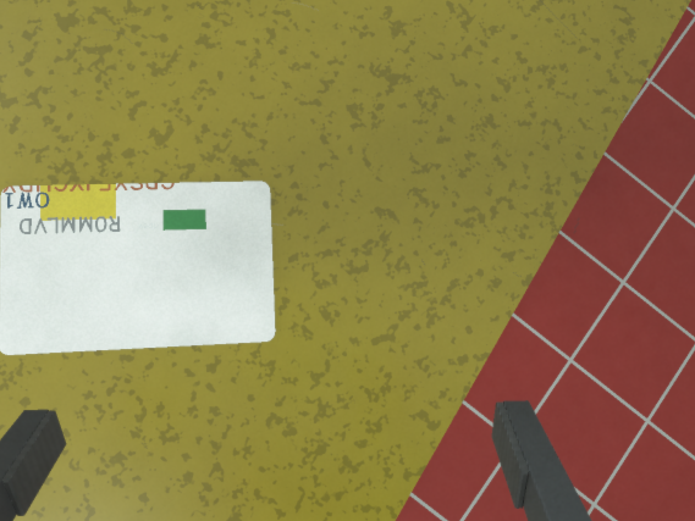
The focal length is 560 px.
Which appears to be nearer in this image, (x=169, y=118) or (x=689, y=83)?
(x=169, y=118)

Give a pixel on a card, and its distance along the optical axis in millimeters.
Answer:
(134, 266), 180 millimeters

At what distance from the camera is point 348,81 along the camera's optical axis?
197 mm

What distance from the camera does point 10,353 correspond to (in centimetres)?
17.3

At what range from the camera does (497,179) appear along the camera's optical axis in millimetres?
201

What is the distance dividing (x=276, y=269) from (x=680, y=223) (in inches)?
5.88

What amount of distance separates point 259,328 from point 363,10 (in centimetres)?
11.9

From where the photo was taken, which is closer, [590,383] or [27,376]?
[27,376]

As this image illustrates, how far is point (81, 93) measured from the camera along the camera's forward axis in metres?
0.18

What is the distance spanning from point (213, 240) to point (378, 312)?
0.06 m

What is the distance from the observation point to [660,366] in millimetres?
201

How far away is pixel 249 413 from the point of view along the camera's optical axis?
0.18 m

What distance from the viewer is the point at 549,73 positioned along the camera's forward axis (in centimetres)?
20.8

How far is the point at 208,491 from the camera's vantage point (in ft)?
0.58

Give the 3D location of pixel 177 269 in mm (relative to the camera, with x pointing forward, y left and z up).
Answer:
(182, 56, -3)

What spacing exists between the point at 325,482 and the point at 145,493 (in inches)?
2.23

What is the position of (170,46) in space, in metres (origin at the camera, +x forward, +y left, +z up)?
(0.191, 0.061, 0.073)
